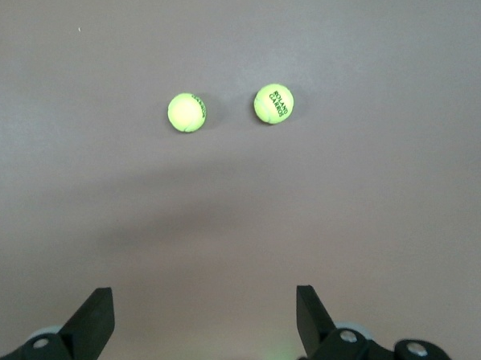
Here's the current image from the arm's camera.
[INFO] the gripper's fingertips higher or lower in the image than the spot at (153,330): higher
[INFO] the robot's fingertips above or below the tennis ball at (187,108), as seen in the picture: below
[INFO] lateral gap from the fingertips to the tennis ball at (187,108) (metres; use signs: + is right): -0.05
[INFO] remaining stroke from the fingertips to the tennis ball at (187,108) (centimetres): 38
